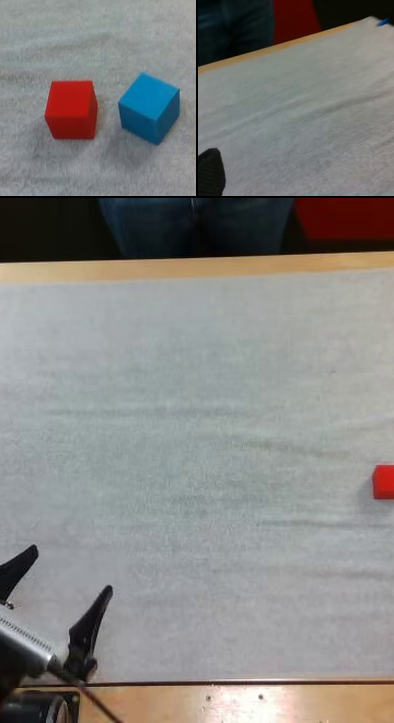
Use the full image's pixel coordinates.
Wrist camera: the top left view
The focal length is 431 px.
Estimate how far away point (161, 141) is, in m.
0.39
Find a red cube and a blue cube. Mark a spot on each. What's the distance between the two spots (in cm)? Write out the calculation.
Red cube: pixel (71, 109), depth ≈ 37.7 cm
Blue cube: pixel (150, 107), depth ≈ 36.3 cm
Gap in the image plane ≈ 6.7 cm
Depth gap = 37.7 − 36.3 = 1.4 cm
Straight-line distance = √(gap in the image plane² + depth gap²) = √(6.7² + 1.4²) = 6.8 cm
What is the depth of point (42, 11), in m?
0.53
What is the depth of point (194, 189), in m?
0.36
